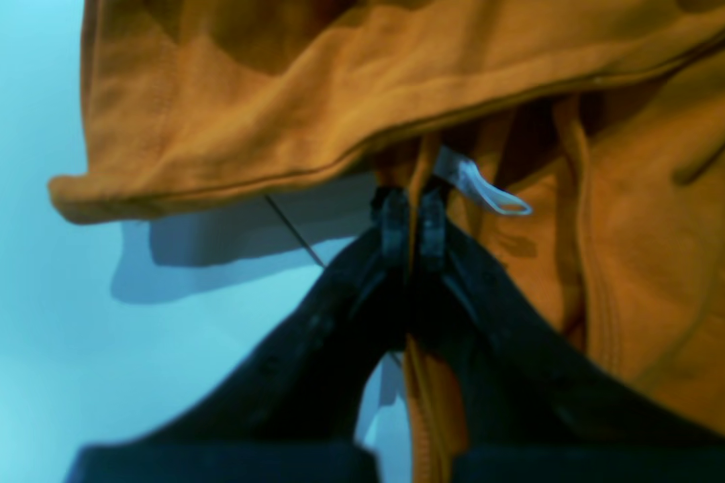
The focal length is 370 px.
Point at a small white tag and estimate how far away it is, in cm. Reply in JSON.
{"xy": [480, 186], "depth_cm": 11.6}
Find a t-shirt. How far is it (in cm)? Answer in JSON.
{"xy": [685, 268], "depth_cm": 11.5}
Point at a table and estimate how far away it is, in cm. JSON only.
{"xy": [34, 301], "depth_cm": 13.2}
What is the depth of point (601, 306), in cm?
11.2
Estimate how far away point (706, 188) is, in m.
0.126
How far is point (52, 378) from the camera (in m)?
0.130
